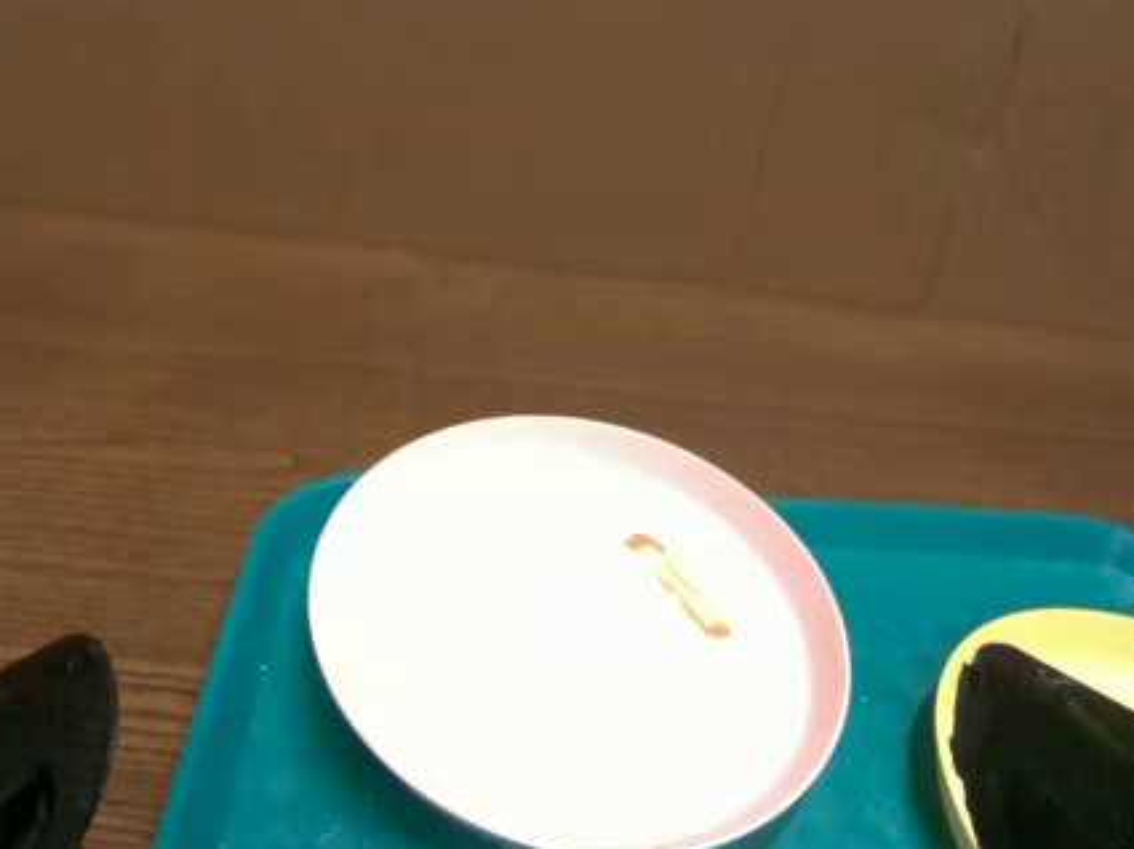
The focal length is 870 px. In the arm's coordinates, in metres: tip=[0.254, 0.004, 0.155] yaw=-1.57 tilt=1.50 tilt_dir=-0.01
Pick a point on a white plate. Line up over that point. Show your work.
White plate: at (577, 618)
Going straight down, the gripper lands: below the picture
Offset right in the picture ≈ 0.038 m
Offset up in the picture ≈ 0.167 m
Picture right, in the arm's axes = (cos(yaw), sin(yaw)) = (cos(-1.57), sin(-1.57)) = (0.001, -1.000)
Picture up, in the arm's axes = (-sin(yaw), cos(yaw)) = (1.000, 0.001)
Move = offset right × picture right + offset up × picture up = 0.038 × (0.001, -1.000) + 0.167 × (1.000, 0.001) = (0.167, -0.038) m
Target = tip + move = (0.254, 0.004) + (0.167, -0.038) = (0.421, -0.034) m
Distance to move = √(0.167² + (-0.038)²) = 0.171 m
Lined up to begin with (within 0.02 m)? 0.171 ≥ 0.02, so no
